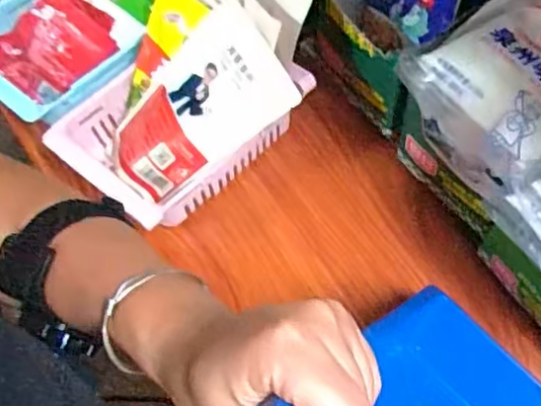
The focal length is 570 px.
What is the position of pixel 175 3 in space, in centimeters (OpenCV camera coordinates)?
(-8.6, -18.6, 61.7)

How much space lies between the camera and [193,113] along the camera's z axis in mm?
588

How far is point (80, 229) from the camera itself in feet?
1.021

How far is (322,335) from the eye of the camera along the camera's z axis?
20.3 cm

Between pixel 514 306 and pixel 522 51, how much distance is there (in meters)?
0.241

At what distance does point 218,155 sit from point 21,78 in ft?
0.874

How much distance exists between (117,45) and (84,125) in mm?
95

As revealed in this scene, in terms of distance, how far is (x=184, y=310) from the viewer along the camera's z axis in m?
0.263

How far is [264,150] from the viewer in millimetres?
663

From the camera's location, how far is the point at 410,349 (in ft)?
1.679

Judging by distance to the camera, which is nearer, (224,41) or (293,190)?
(224,41)

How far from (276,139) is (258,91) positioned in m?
0.107

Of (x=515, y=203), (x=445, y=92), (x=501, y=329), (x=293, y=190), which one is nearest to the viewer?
(x=515, y=203)

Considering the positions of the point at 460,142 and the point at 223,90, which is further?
the point at 223,90

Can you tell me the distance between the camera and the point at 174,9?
24.34 inches

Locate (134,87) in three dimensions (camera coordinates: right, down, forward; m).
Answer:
(-0.138, -0.116, 0.668)

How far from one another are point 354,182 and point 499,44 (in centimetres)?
20.9

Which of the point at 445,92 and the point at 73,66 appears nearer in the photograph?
the point at 445,92

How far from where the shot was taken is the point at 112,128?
68.2cm

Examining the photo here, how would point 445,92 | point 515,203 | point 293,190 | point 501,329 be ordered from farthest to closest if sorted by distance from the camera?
point 293,190 > point 501,329 > point 445,92 > point 515,203

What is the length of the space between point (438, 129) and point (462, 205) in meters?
0.084

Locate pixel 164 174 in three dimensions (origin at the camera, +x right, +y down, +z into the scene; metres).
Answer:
(-0.101, -0.024, 0.605)

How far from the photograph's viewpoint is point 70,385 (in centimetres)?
97.4
